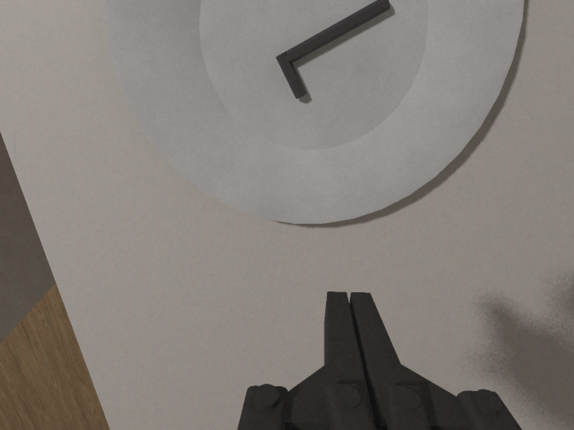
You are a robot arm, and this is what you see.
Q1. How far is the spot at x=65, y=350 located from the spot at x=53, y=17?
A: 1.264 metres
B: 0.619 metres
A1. A

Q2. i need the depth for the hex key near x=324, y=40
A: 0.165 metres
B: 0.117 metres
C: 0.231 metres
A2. C

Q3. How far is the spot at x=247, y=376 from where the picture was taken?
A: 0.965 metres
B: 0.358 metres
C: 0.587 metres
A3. B

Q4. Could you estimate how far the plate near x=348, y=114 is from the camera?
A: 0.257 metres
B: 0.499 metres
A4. A

